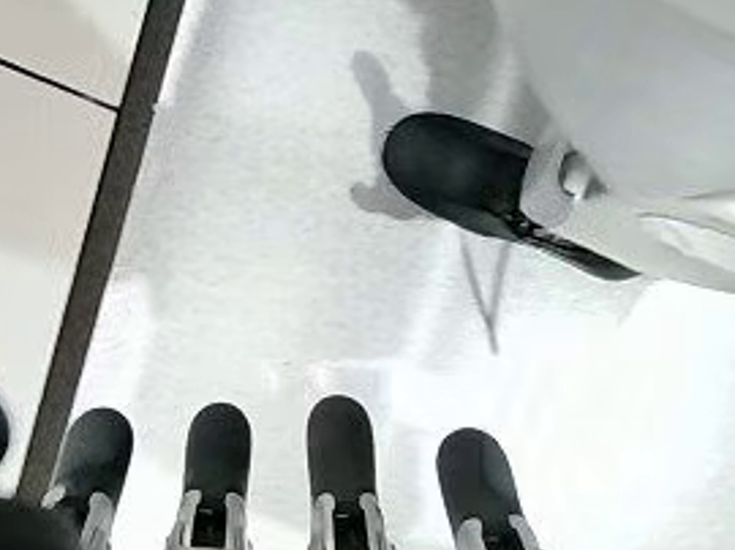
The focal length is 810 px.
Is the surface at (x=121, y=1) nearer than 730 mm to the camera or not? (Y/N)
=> Y
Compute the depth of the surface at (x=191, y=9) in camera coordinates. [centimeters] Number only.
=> 58.6
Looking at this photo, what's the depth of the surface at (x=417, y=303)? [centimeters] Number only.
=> 57.8
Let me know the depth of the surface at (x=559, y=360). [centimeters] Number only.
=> 55.4
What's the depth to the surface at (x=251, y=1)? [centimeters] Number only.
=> 58.5
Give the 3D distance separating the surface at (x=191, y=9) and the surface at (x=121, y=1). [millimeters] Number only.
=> 83
